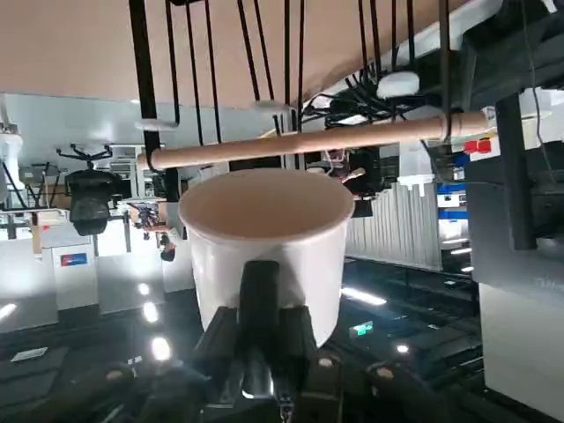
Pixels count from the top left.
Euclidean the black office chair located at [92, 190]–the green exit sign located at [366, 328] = 413.2 cm
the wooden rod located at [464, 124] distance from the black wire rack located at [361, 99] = 43.0 cm
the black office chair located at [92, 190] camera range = 471.1 cm
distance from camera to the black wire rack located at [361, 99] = 61.6 cm
